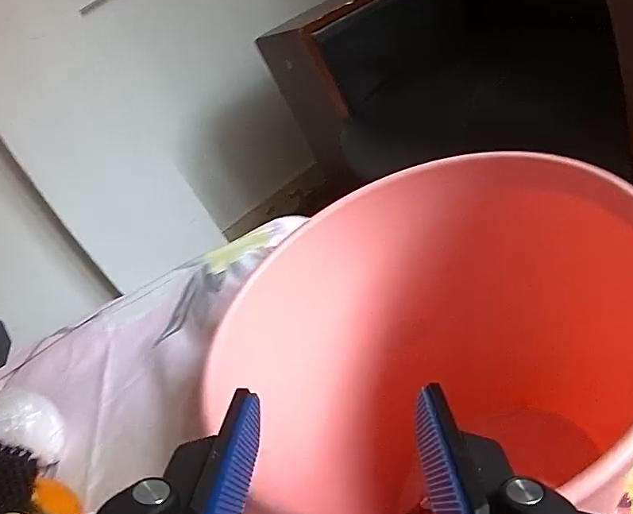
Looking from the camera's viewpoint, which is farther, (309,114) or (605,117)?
(309,114)

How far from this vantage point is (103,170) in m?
0.961

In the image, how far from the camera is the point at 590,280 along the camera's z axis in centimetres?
23.8

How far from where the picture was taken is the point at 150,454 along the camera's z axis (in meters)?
0.262

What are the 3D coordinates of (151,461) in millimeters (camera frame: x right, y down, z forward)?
(-98, 118, 257)

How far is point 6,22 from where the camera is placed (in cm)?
75.1

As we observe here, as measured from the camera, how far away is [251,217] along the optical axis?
1.417m

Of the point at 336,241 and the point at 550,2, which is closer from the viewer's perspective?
the point at 336,241

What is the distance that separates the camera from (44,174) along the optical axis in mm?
897

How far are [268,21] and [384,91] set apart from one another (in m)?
0.581

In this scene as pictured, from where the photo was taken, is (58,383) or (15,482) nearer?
(15,482)

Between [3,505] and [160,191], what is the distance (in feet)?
2.910

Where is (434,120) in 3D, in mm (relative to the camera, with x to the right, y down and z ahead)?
(183, -214, 727)

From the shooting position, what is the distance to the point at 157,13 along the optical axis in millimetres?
1109

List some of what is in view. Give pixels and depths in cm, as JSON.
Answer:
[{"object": "bin", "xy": [493, 291], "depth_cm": 30.7}]

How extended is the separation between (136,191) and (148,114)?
30.0cm

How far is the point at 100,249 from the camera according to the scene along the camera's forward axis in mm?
1011

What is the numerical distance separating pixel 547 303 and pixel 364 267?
11.9cm
